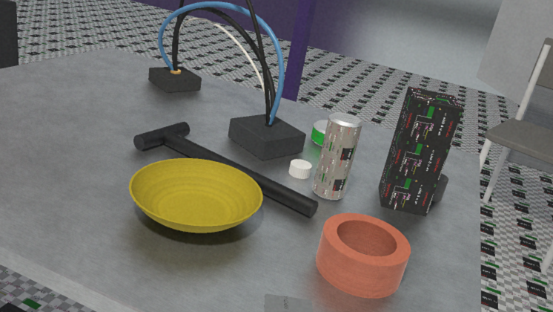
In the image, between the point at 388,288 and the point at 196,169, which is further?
the point at 196,169

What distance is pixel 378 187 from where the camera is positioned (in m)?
0.839

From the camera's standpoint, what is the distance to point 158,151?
0.815m

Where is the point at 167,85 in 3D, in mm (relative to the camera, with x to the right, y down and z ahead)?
(-248, -159, 1079)

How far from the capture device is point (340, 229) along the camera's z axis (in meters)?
0.625

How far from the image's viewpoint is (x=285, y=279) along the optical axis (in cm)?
57.3

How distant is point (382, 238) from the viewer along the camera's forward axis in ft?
2.066

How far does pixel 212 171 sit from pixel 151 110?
0.318m

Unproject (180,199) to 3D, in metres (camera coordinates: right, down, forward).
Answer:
(-0.137, 0.062, 0.685)

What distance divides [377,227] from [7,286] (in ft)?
4.015

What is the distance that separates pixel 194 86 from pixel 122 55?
30.3cm

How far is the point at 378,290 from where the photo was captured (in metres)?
0.567

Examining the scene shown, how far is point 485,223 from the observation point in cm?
226.8

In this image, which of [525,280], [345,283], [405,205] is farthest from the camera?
[525,280]

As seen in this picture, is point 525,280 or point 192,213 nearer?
point 192,213

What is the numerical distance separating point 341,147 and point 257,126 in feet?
0.710

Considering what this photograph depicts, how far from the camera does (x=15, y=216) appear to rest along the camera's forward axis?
1.937ft
